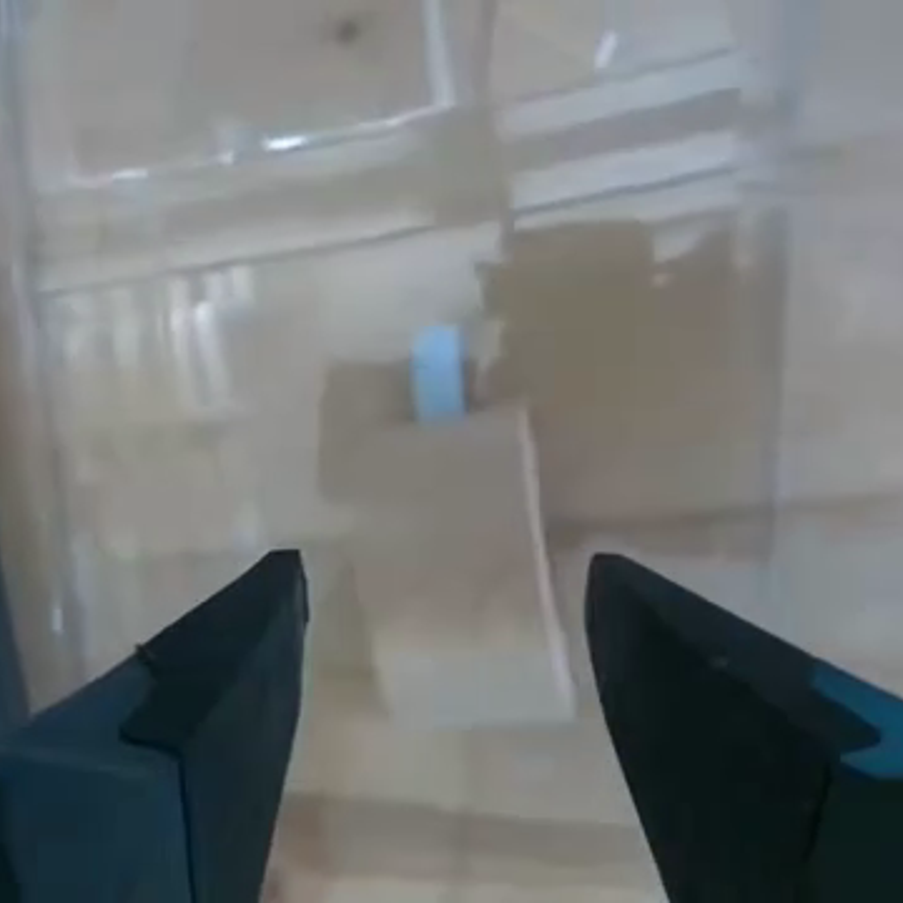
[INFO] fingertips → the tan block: 0.051 m
